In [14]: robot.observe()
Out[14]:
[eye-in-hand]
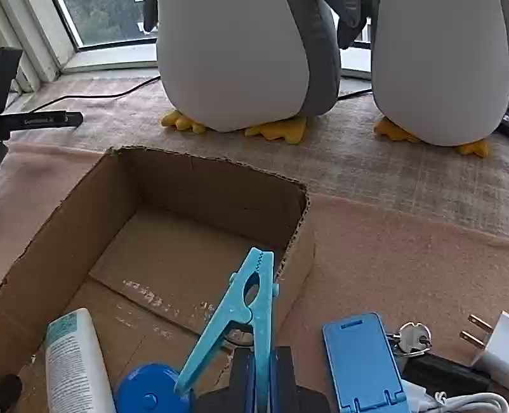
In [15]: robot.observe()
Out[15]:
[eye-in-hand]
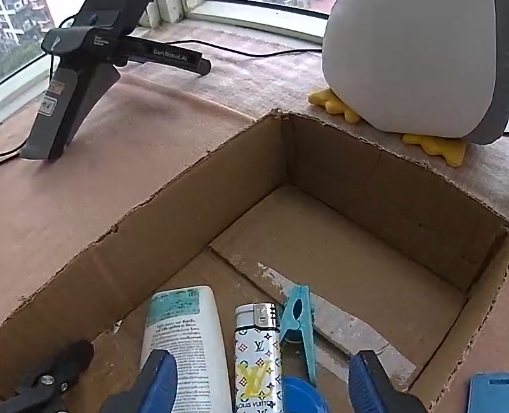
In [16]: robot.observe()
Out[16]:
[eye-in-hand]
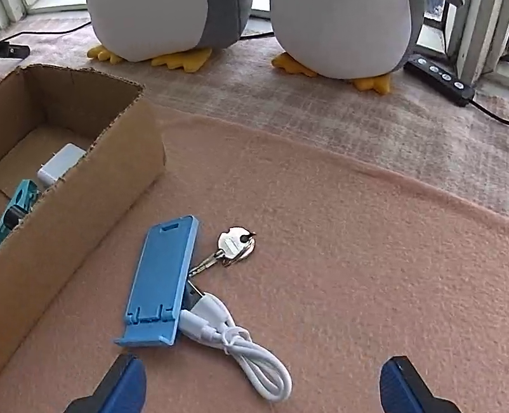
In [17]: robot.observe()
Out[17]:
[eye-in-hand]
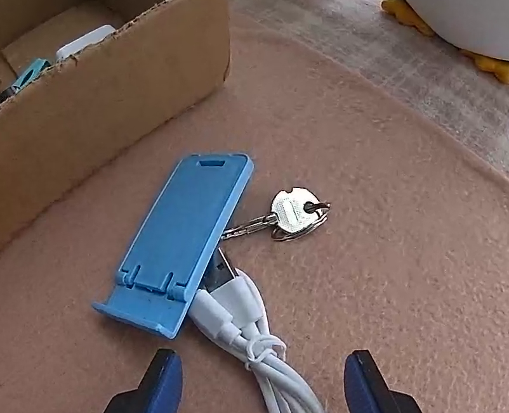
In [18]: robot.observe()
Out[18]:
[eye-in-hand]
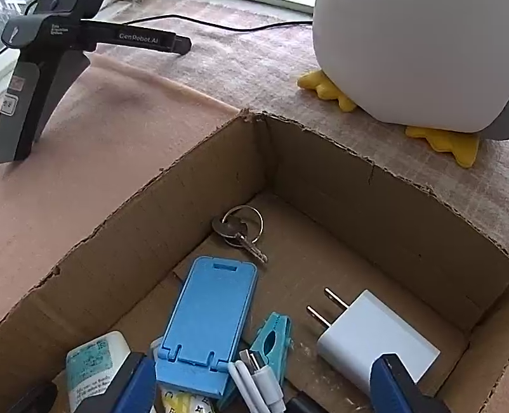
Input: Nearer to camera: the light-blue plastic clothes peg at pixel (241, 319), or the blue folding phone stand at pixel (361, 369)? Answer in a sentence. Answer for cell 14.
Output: Between the light-blue plastic clothes peg at pixel (241, 319) and the blue folding phone stand at pixel (361, 369), the one more in the foreground is the light-blue plastic clothes peg.
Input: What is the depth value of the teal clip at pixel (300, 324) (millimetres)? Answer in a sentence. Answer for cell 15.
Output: Along the camera's viewing axis, the teal clip at pixel (300, 324) is 196 mm out.
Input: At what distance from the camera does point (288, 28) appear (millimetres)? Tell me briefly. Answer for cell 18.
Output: The depth of point (288, 28) is 383 mm.
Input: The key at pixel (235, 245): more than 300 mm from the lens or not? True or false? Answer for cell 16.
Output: False.
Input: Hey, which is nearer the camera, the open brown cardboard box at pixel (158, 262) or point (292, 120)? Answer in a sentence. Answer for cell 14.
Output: Checking the open brown cardboard box at pixel (158, 262) against point (292, 120), the one with less depth is the open brown cardboard box at pixel (158, 262).
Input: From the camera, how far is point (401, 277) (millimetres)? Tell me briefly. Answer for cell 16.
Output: The scene depth at point (401, 277) is 201 mm.
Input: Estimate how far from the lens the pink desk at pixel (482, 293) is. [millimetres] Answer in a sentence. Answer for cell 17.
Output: As far as I can tell, the pink desk at pixel (482, 293) is 141 mm from the camera.
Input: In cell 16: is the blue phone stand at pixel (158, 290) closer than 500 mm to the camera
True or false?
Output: True.
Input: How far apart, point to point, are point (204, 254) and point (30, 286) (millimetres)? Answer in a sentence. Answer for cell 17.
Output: Measured in 3D, the distance from point (204, 254) to point (30, 286) is 78 mm.
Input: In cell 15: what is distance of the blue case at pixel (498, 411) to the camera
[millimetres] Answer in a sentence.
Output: From the lens, the blue case at pixel (498, 411) is about 154 mm away.
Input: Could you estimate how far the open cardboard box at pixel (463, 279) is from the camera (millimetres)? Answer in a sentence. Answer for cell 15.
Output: The distance between the lens and the open cardboard box at pixel (463, 279) is 208 mm.
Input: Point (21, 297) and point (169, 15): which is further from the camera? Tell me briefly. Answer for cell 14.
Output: For point (21, 297) versus point (169, 15), the deeper object is point (169, 15).
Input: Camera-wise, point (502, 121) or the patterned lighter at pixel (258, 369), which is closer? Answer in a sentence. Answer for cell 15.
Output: Checking point (502, 121) against the patterned lighter at pixel (258, 369), the one with less depth is the patterned lighter at pixel (258, 369).
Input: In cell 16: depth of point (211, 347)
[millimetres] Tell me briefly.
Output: The distance between the lens and point (211, 347) is 187 mm.
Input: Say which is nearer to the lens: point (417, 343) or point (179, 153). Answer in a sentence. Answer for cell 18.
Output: In the comparison between point (417, 343) and point (179, 153), the closer to the camera is point (417, 343).
